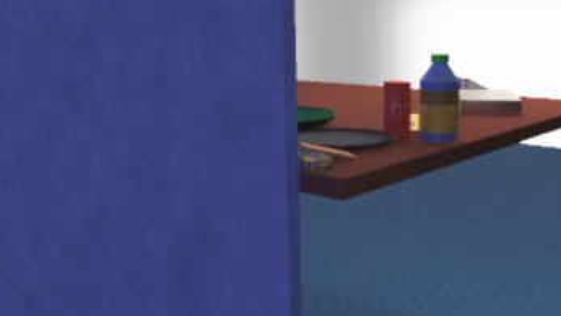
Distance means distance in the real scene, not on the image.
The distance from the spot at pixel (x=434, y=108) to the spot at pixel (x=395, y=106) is 6cm.
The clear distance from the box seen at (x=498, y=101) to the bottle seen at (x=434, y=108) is 25cm.
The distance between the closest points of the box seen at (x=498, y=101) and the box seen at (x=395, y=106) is 29cm.
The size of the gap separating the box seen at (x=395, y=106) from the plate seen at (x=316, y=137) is 1cm.
